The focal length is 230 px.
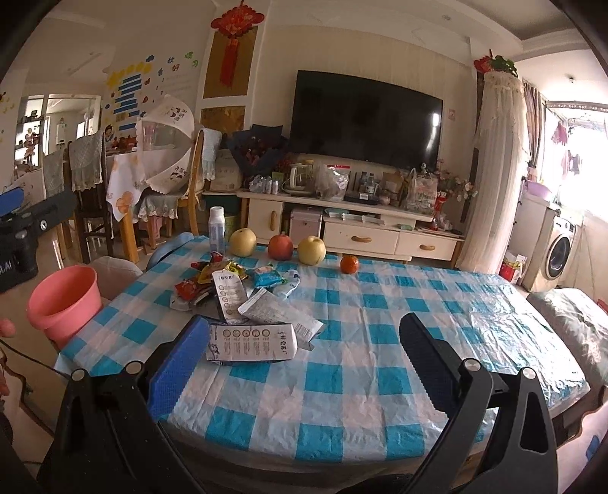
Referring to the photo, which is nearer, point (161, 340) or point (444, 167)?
point (161, 340)

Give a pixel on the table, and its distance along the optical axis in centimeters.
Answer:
(380, 304), 50.8 centimeters

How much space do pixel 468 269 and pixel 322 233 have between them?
1257mm

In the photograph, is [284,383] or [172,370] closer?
[172,370]

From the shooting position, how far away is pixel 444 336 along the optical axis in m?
0.41

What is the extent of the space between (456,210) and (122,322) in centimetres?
228.9

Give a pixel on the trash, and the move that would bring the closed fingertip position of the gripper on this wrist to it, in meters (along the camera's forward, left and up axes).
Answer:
(243, 300), offset (0.278, 0.113, -0.053)

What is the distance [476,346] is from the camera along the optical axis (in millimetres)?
368

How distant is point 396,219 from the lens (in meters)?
1.65

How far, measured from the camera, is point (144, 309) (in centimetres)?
38.4

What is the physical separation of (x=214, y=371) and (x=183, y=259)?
407 millimetres

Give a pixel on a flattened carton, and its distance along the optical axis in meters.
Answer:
[251,344], 0.314 meters

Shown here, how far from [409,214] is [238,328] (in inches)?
62.81

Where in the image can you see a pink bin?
[63, 300]

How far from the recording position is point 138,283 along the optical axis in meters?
0.46

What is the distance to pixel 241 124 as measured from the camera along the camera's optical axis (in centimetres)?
166.6

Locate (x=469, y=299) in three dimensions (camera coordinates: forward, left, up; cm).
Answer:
(54.5, -47.1, -13.9)

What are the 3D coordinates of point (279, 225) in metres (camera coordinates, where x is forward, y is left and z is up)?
(1.665, 0.186, 0.188)

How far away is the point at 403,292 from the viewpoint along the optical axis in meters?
0.56

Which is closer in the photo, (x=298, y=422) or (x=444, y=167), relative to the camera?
(x=298, y=422)

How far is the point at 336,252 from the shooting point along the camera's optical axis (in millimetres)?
1716
